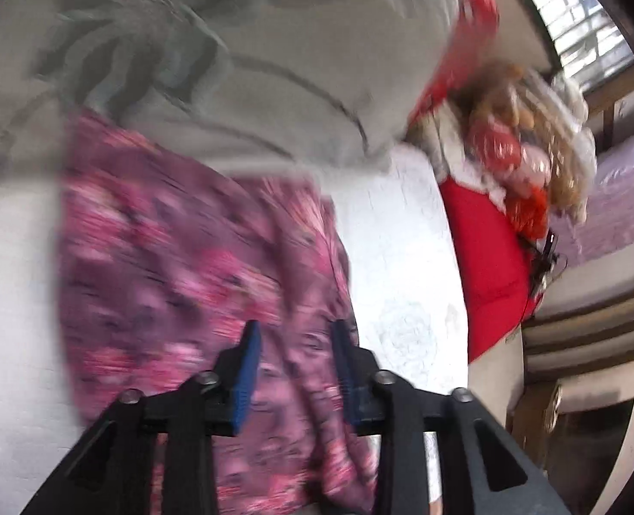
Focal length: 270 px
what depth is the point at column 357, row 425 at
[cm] Its depth is about 6.3 cm.
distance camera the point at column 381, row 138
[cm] About 30.1 cm.
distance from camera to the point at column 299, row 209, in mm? I'd say 239 mm.
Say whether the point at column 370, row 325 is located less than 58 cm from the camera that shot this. Yep
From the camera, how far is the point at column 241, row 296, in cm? 19.3 cm from the camera.
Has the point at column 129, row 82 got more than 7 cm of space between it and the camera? Yep
